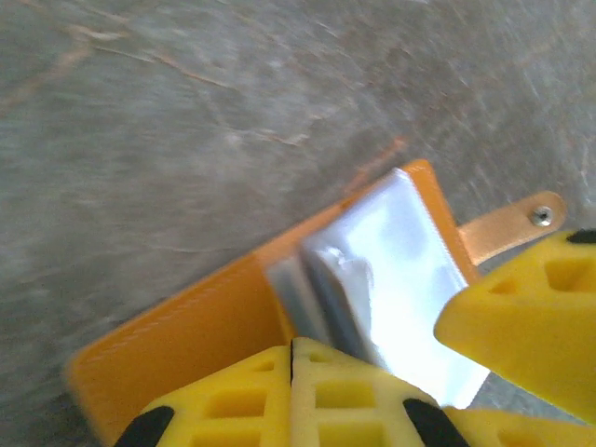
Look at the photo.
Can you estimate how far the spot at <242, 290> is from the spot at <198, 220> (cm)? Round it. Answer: 3 centimeters
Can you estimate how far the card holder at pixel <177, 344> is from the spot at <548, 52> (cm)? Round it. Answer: 35 centimeters
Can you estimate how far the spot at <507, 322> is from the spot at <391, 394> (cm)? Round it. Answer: 4 centimeters
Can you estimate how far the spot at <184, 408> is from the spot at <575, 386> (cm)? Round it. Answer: 7 centimeters
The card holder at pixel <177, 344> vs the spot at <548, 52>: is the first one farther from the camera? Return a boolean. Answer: false
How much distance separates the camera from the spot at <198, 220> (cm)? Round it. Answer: 12 centimeters
